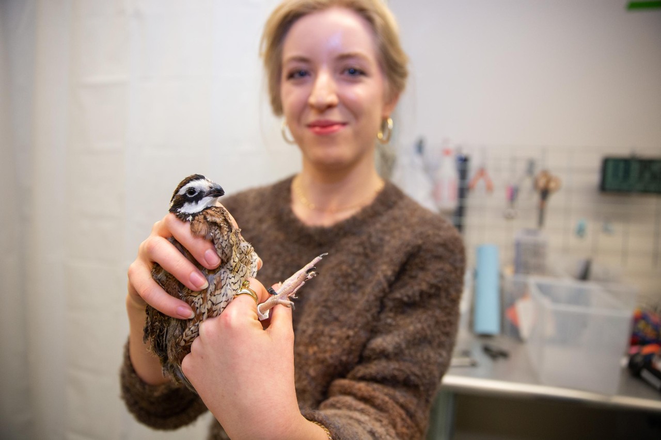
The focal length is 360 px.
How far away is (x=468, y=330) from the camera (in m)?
1.43

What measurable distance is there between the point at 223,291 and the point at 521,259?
1.43 metres

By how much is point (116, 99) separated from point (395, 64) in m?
0.51

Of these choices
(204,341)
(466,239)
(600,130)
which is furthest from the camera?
(466,239)

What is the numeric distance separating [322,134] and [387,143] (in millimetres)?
331

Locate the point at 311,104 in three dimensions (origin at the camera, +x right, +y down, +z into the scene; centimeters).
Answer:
(-3, -17, 53)

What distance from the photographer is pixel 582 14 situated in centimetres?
104

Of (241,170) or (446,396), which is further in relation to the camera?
(446,396)

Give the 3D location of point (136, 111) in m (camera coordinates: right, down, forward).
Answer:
(-0.29, -0.16, 0.53)

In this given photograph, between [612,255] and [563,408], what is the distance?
0.71 metres

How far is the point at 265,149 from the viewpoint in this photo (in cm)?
72

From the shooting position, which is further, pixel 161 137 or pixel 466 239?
pixel 466 239

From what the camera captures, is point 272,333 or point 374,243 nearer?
point 272,333

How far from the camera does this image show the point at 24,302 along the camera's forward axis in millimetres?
639

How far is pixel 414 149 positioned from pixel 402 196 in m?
0.81

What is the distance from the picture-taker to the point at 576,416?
1541 millimetres

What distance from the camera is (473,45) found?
1289mm

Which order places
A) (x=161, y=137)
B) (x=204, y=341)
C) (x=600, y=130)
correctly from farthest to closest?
(x=600, y=130) → (x=161, y=137) → (x=204, y=341)

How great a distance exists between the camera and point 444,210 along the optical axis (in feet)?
5.18

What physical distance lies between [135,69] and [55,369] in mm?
535

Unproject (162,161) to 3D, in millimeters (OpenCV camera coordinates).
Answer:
(-257, -89, 544)

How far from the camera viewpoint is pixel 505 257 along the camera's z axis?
1.54m

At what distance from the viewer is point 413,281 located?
2.14 feet
